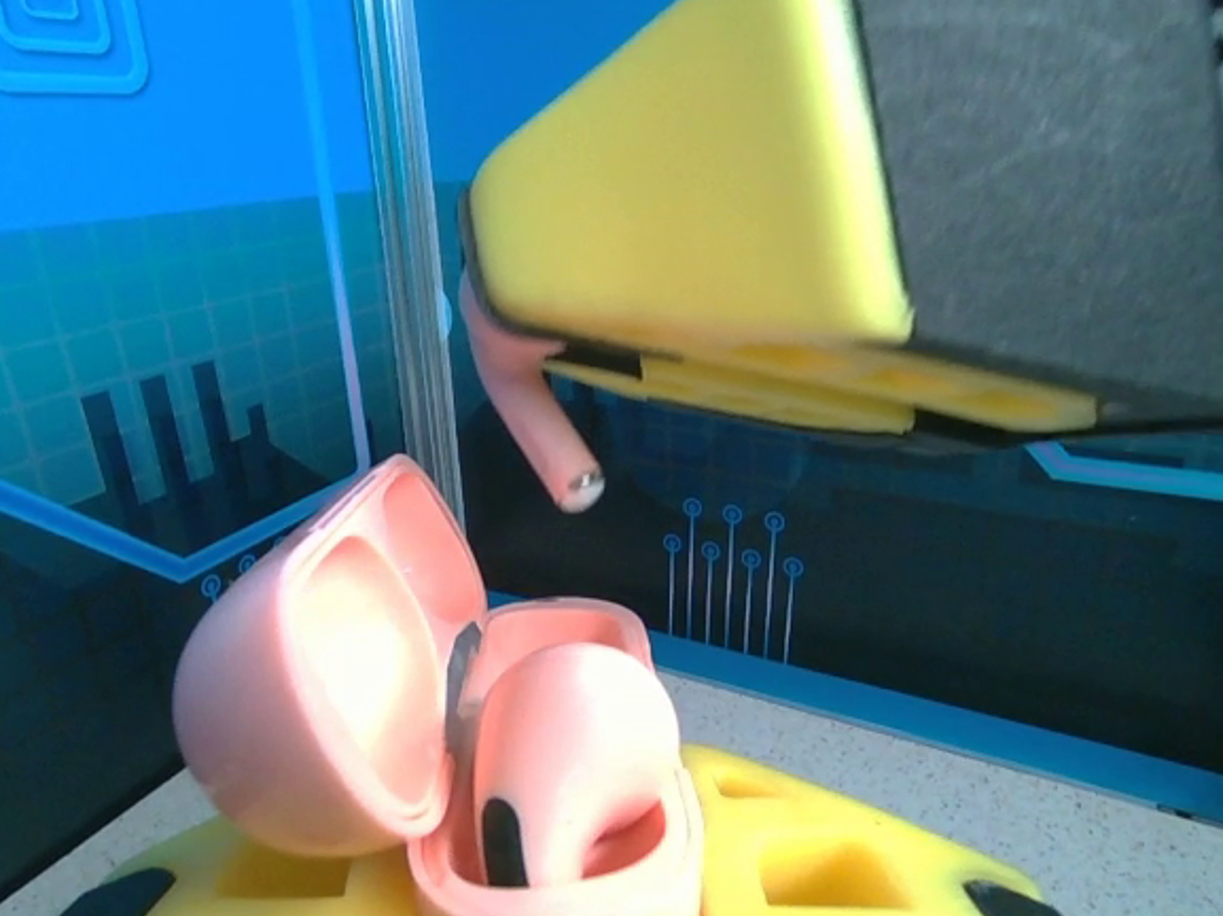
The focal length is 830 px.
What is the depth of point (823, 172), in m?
0.062
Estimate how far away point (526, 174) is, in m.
0.075
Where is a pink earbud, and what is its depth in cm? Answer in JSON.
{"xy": [577, 734], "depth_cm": 5.6}
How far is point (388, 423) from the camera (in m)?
0.799
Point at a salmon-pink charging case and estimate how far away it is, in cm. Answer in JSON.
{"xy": [312, 702], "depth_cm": 4.7}
